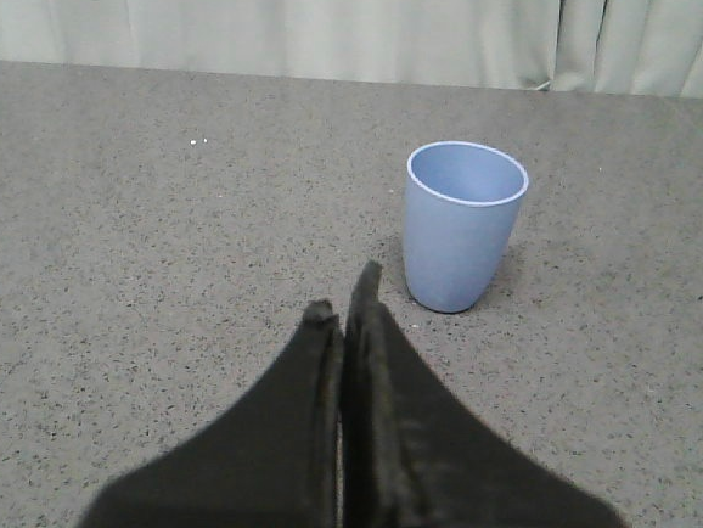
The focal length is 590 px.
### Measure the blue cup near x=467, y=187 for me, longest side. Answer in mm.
Maybe 119 millimetres.

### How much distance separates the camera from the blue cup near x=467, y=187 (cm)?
Maybe 43.4 centimetres.

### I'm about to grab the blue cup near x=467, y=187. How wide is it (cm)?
6.9 centimetres or so.

